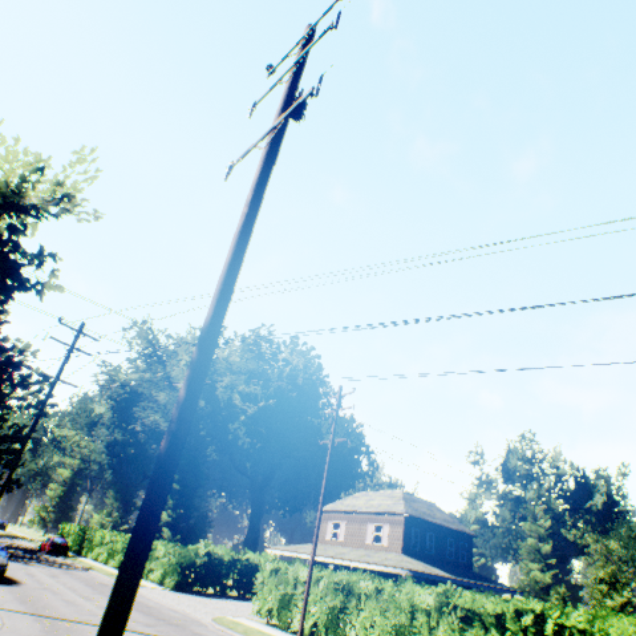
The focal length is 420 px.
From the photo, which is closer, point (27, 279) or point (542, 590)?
point (27, 279)

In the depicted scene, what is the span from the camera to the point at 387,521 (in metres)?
33.0

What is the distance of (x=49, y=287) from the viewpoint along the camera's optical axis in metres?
5.92

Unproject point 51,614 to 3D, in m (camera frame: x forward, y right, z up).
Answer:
(15.63, -10.17, -11.39)

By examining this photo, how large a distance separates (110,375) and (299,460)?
33.9 m

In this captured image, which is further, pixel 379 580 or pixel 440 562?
pixel 440 562

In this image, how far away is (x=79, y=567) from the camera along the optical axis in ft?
112

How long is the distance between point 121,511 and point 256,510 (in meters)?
23.9

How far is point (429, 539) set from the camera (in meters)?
39.9

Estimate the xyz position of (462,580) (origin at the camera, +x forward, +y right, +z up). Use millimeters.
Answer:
(29633, 10851, -19858)

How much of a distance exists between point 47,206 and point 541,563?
3147 inches

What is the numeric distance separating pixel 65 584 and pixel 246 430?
120ft

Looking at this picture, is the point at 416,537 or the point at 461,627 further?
the point at 416,537

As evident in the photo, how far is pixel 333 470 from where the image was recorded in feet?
197

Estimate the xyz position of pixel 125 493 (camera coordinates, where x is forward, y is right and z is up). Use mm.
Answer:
(71572, -32852, -30506)

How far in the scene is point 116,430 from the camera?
6780 cm

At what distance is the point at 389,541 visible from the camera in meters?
31.9

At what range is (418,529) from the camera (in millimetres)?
32710

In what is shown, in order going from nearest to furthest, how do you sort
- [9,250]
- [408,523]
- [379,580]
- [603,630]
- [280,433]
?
[9,250], [603,630], [379,580], [408,523], [280,433]

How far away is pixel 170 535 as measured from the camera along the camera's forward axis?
187 feet

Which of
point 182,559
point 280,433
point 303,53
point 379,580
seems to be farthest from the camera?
point 280,433

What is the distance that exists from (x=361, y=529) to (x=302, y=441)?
101 ft

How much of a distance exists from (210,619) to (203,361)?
20690 mm
